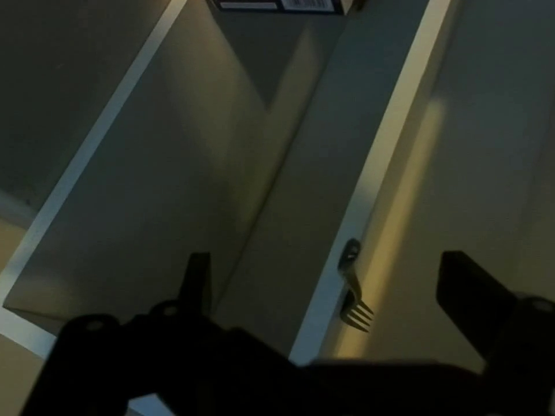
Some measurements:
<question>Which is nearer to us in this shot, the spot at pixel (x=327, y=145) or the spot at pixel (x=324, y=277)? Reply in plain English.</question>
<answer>Closer: the spot at pixel (x=324, y=277)</answer>
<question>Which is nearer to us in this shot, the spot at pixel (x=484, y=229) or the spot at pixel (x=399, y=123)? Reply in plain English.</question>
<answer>Closer: the spot at pixel (x=399, y=123)</answer>
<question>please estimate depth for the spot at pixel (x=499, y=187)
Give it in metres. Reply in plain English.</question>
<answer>It's roughly 0.634 meters from the lens.</answer>
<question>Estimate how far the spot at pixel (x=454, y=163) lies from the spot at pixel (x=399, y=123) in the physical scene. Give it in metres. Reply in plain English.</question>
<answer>Best guess: 0.443 meters.</answer>
